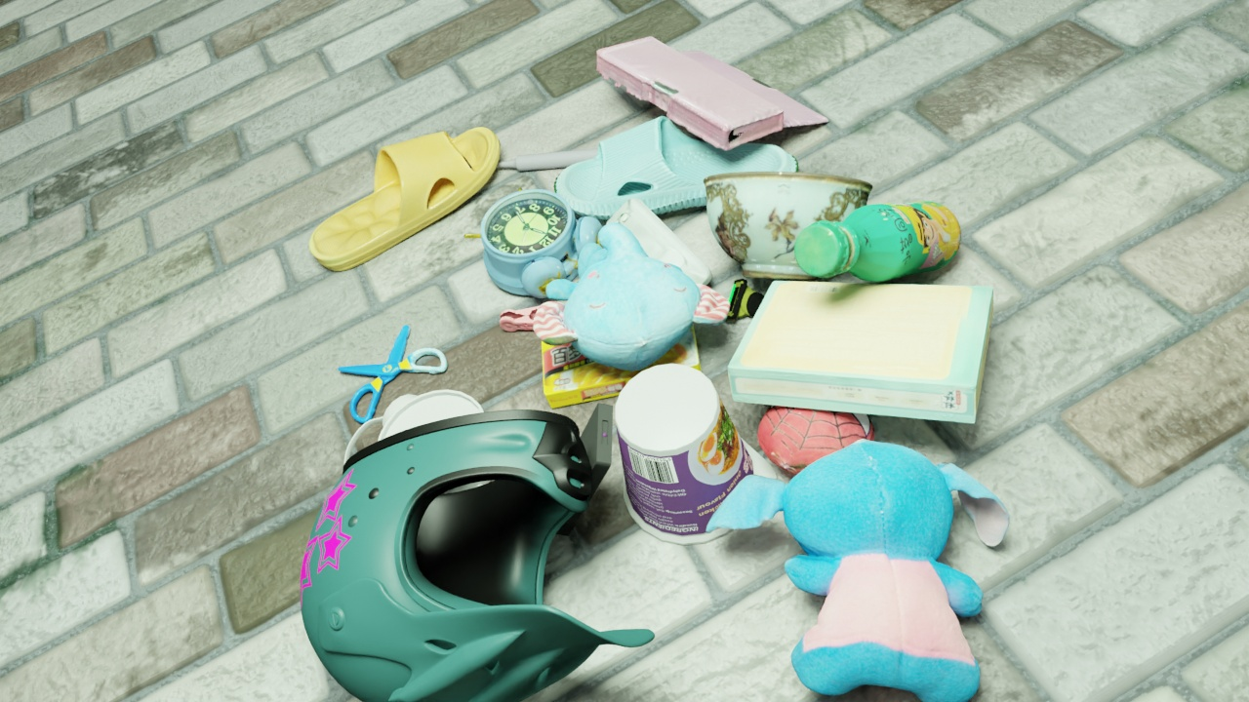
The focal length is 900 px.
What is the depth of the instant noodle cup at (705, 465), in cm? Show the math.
Edges: (622, 389), (726, 533)
Physical size ≈ 14.6 cm
Apparent size = √((726 - 622)² + (533 - 389)²) = 178 px
Depth = focal length · physical size / apparent size = 900 · 14.6 / 178 = 73.8 cm
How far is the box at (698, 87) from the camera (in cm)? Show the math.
Edges: (598, 50), (827, 122)
Physical size ≈ 27.7 cm
Apparent size = √((827 - 598)² + (122 - 50)²) = 240 px
Depth = focal length · physical size / apparent size = 900 · 27.7 / 240 = 103.9 cm
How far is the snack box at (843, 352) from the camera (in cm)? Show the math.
Edges: (743, 336), (986, 357)
Physical size ≈ 20.5 cm
Apparent size = √((986 - 743)² + (357 - 336)²) = 244 px
Depth = focal length · physical size / apparent size = 900 · 20.5 / 244 = 75.6 cm
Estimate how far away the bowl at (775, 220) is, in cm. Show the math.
Edges: (705, 192), (871, 192)
Physical size ≈ 16.0 cm
Apparent size = 871 - 705 = 166 px
Depth = focal length · physical size / apparent size = 900 · 16.0 / 166 = 86.7 cm
